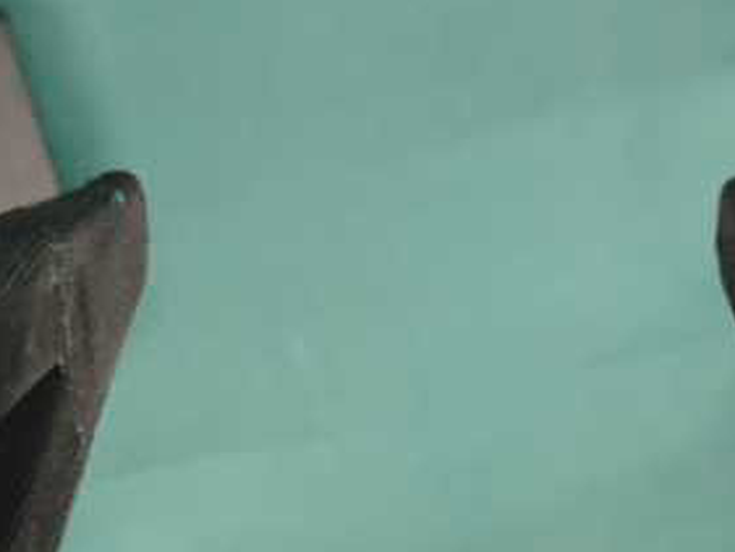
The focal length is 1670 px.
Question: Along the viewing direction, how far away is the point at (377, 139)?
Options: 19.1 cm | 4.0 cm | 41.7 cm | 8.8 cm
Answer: 41.7 cm

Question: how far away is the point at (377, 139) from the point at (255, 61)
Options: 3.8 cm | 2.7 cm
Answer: 3.8 cm

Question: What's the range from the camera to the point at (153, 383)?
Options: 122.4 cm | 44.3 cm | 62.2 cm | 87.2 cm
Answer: 44.3 cm

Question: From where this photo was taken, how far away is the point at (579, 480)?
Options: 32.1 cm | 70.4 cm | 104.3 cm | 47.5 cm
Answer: 47.5 cm

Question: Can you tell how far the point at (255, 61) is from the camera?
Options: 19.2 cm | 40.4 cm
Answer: 40.4 cm

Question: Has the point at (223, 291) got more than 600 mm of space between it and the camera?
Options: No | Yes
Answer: No

